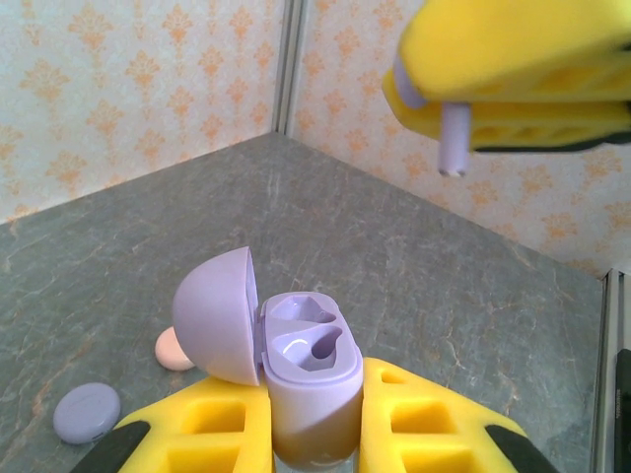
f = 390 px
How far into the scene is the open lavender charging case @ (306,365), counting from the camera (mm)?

That's 80 mm.

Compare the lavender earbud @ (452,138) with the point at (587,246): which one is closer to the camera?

The lavender earbud @ (452,138), by the look of it.

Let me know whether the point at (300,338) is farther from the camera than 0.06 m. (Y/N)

Y

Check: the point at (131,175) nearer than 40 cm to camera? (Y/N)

N

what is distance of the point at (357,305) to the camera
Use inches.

I'd say 19.4 in.

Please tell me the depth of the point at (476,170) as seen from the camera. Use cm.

It's about 72.5 cm away.

